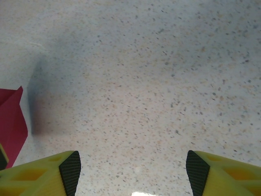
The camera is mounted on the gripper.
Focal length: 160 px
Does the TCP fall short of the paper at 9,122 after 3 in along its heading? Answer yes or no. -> Yes.
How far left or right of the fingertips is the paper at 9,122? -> Left 21.9 cm.
